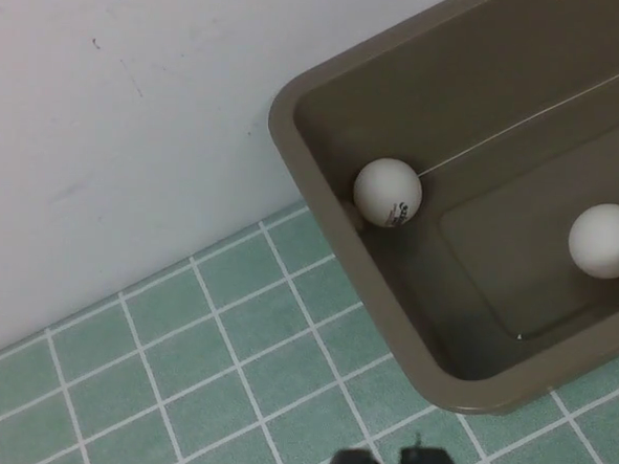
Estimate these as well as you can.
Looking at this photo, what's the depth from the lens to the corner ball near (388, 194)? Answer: 53.5 centimetres or so.
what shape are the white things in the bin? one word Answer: Round
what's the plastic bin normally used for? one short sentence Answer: It's used for holding or carrying things.
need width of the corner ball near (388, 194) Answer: roughly 4.0 centimetres
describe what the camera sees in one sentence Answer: A grey-brown plastic bin with two white balls in it sits on a green surface with a white grid, next to a plain white wall.
